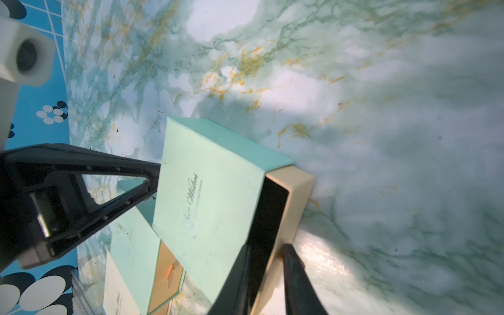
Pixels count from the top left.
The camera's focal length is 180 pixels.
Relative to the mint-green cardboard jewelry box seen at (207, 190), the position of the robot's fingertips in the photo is lower.
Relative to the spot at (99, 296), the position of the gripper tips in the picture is higher.
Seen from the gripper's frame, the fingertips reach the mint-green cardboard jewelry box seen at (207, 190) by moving 3 cm left, 2 cm up and 3 cm forward.
